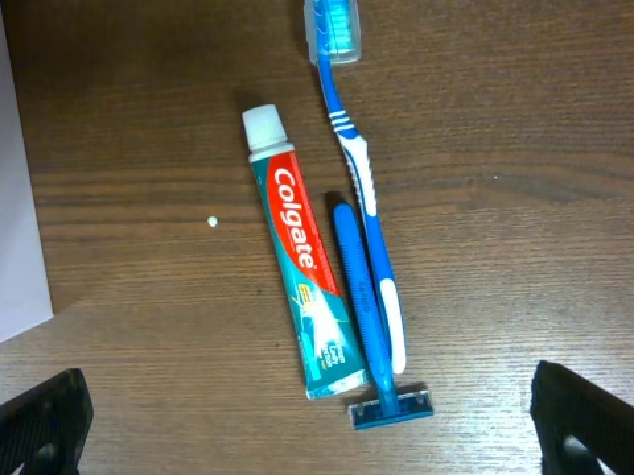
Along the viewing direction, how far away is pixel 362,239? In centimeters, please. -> 21.4 cm
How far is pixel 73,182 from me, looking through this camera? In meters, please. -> 0.218 m
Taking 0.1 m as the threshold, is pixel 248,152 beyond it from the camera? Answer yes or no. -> yes
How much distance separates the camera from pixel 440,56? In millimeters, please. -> 204 mm
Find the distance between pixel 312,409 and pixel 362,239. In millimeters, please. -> 95 mm
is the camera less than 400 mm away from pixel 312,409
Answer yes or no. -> yes
